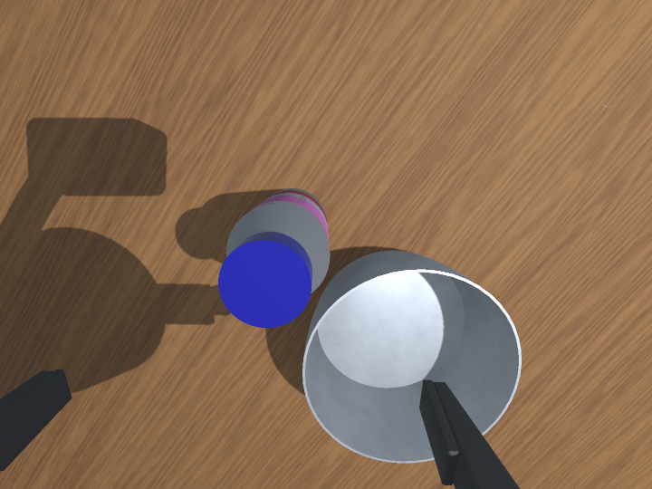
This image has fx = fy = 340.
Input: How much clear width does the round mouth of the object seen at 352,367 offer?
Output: 4.4 in.
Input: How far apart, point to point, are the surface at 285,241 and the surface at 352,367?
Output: 6.3 in.
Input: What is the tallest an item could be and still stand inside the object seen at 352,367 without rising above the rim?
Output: 2.2 in.
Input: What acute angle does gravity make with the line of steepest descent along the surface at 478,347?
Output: 8°.
